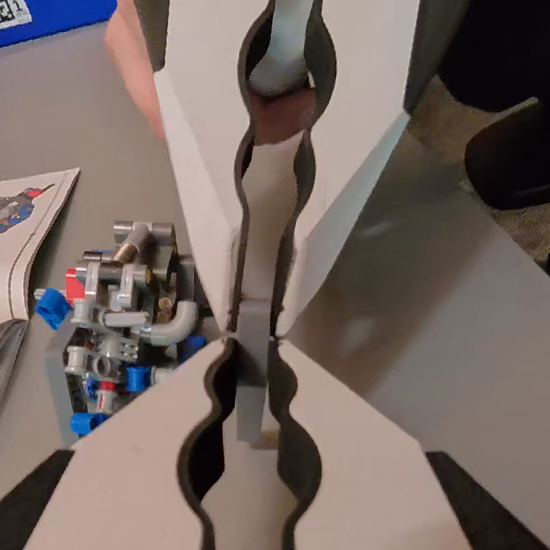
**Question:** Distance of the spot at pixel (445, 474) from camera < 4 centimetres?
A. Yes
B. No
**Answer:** B

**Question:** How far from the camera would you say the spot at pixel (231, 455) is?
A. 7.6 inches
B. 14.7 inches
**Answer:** A

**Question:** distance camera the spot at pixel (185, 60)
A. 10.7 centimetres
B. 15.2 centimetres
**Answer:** B

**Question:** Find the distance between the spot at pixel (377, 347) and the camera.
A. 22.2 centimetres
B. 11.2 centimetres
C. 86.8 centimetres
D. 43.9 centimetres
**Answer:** A

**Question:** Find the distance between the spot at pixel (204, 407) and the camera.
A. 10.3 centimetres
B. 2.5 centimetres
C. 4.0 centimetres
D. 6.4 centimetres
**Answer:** A

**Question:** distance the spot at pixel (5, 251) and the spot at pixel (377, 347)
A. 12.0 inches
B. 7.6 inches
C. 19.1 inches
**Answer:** B

